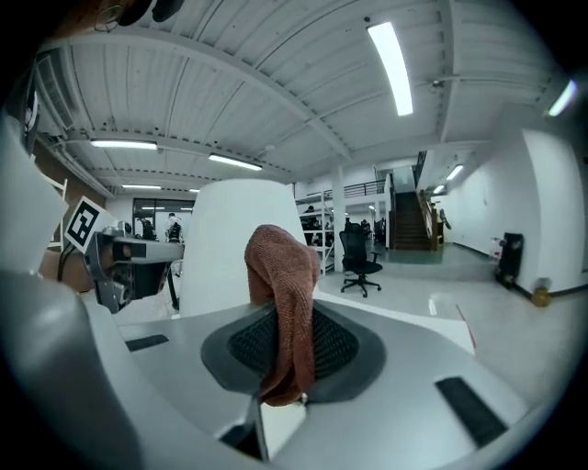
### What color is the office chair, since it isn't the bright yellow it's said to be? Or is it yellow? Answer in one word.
Black

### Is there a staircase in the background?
Yes, there is.

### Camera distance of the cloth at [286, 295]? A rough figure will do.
About 9cm

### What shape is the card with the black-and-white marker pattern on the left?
The card is square.

